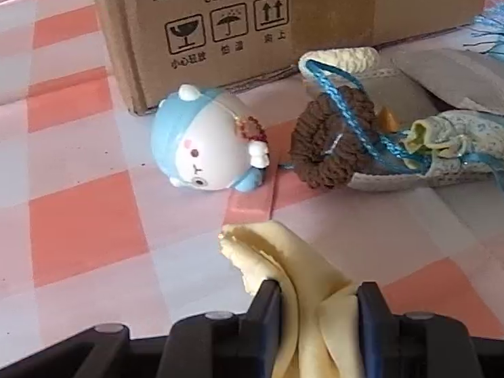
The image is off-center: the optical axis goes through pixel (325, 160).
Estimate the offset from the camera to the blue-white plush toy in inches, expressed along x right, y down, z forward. [-1.8, -0.4, 7.8]
